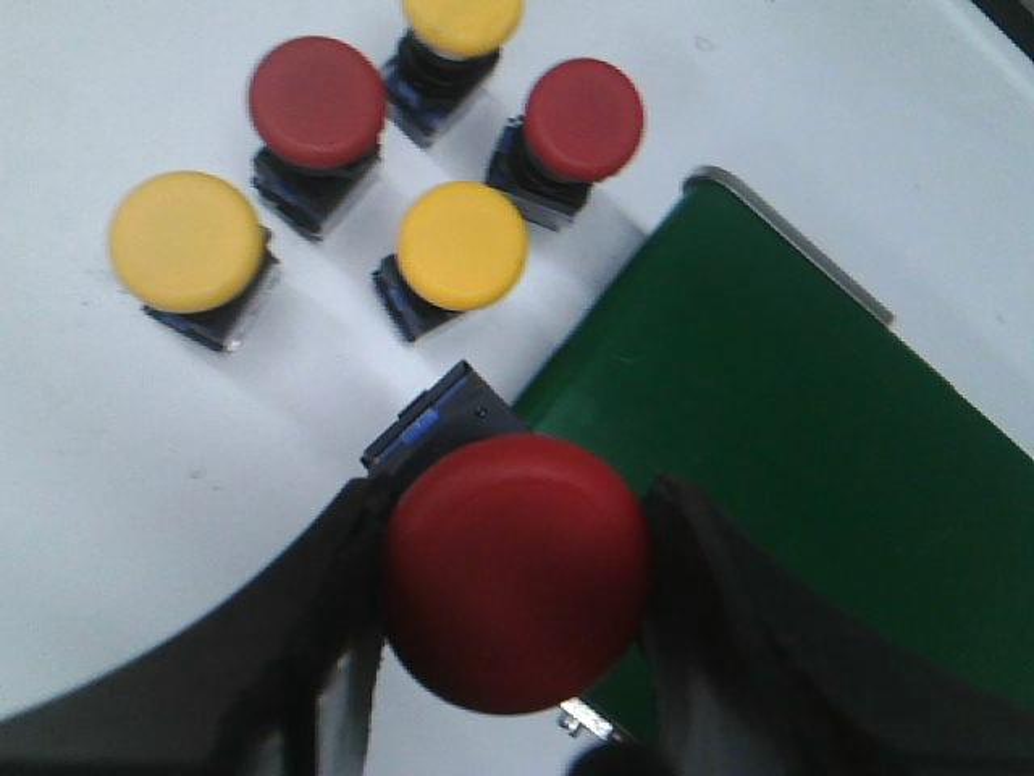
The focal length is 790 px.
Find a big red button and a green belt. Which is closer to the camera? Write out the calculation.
Big red button: pixel (517, 569), depth: about 10.8 cm
Green belt: pixel (808, 487), depth: about 24.7 cm
Depths: 10.8 < 24.7
Closer: big red button
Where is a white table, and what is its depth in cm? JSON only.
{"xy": [147, 487], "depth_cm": 26.8}
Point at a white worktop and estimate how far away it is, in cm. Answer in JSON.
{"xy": [131, 455], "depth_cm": 26.8}
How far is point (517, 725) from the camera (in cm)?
28.4
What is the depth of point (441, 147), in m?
0.308
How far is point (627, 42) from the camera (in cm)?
33.3
